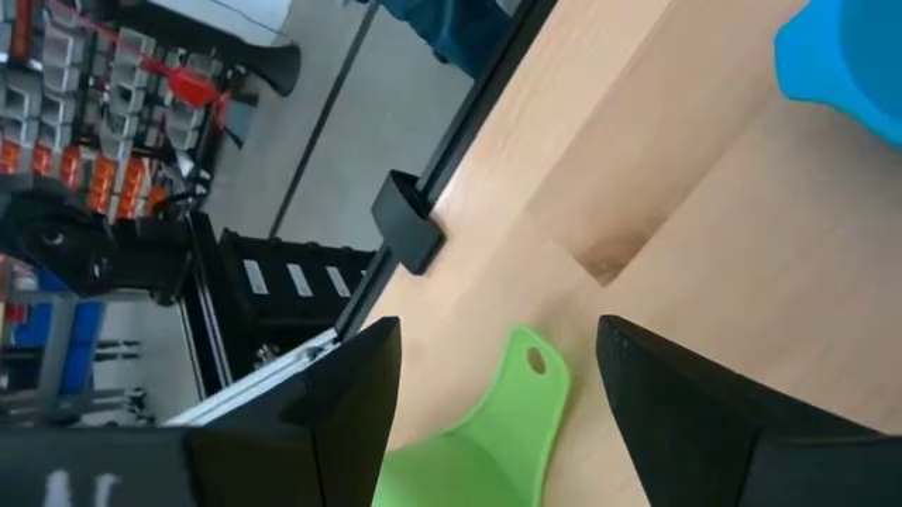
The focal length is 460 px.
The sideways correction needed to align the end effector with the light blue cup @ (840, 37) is 6.7 cm right.
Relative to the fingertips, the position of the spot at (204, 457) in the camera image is lower.
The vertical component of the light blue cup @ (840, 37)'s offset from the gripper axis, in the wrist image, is 6.5 cm up.
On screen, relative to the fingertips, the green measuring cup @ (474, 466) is lower.
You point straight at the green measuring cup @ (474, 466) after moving 0.3 cm left and 8.2 cm down.
